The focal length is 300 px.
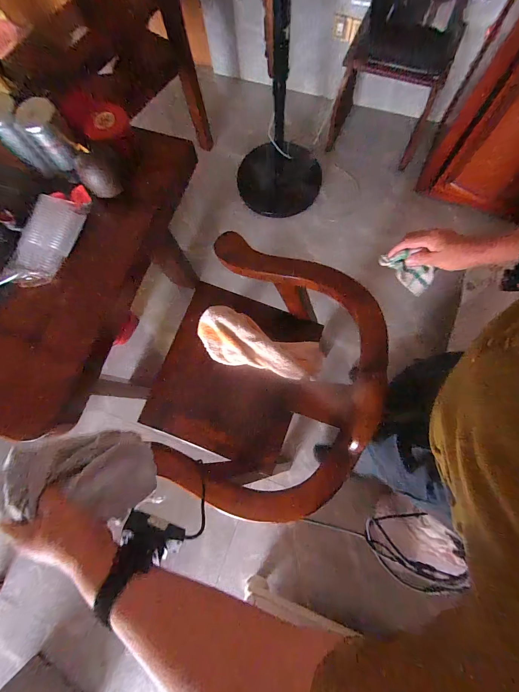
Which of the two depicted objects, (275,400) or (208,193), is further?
(208,193)

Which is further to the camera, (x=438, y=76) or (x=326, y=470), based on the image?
(x=438, y=76)

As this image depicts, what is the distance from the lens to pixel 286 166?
171.9 centimetres

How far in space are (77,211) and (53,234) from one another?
79 mm

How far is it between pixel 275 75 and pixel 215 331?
3.480ft

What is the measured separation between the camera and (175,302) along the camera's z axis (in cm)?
145.6

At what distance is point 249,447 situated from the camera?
91.7cm

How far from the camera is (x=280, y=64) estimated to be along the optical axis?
1.101m

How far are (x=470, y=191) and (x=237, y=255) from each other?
1.333m

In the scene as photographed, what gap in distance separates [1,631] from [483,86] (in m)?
2.612

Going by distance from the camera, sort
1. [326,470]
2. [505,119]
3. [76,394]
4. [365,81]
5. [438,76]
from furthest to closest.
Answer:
[365,81] > [438,76] > [505,119] > [76,394] > [326,470]

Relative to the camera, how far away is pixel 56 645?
1.139 metres

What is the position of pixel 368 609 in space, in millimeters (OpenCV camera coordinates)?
(410, 990, 1109)

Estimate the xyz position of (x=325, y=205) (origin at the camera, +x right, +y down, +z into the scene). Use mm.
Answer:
(387, -829, 1738)

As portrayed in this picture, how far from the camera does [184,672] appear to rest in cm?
22.9

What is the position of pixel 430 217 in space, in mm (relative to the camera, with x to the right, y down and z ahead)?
(877, -660, 1514)

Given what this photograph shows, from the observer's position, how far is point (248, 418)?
978 millimetres

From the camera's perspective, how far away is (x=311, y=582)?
118.1cm

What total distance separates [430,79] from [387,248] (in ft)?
2.223

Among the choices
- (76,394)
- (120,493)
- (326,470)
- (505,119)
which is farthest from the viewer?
(505,119)

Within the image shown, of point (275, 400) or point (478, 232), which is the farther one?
point (478, 232)

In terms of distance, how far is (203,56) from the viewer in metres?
2.008

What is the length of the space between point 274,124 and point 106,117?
35.21 inches
